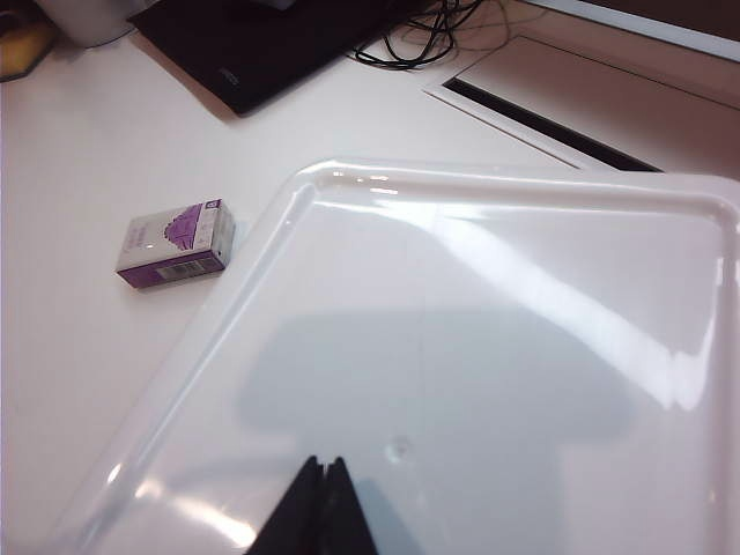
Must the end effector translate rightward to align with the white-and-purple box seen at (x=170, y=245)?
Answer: No
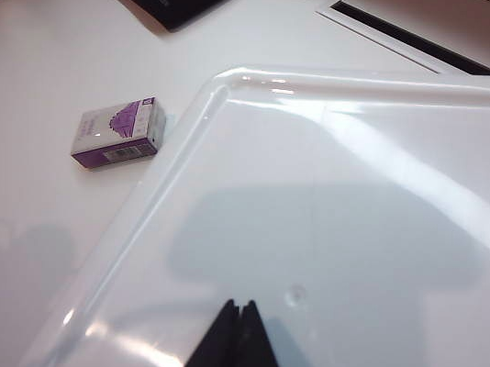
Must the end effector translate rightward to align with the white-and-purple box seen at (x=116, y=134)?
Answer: No
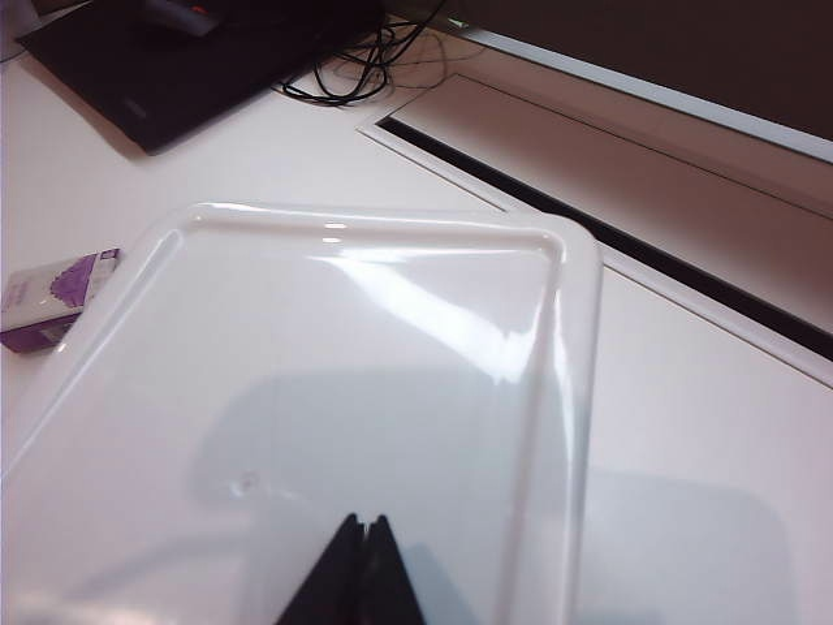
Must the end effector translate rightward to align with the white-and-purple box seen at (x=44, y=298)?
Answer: No
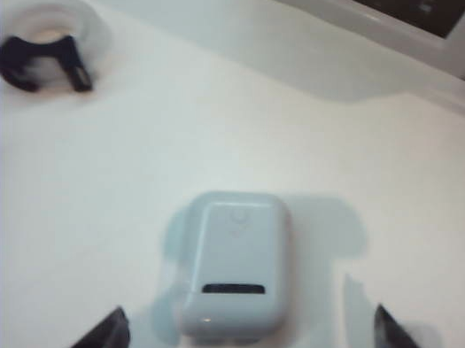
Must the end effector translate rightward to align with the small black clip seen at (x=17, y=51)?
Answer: No
